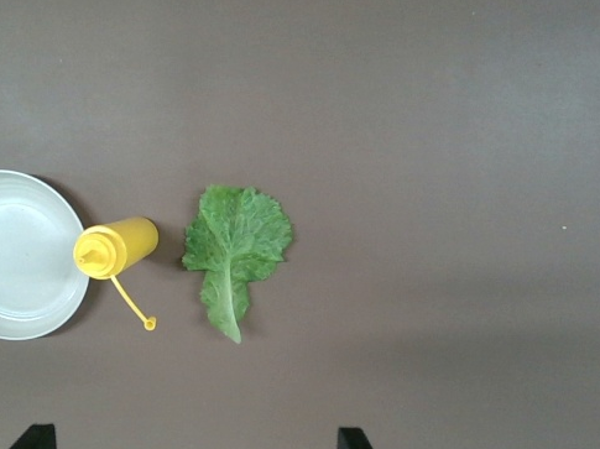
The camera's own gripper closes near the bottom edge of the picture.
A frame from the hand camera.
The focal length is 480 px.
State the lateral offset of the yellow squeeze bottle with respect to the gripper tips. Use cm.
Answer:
9.3 to the left
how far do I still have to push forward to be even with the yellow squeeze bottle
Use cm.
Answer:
24.9
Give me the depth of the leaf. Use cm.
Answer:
52.7
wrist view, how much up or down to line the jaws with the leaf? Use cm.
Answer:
5.0 up
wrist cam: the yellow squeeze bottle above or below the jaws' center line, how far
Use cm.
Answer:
4.4 up
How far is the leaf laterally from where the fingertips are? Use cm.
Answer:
2.1 to the right
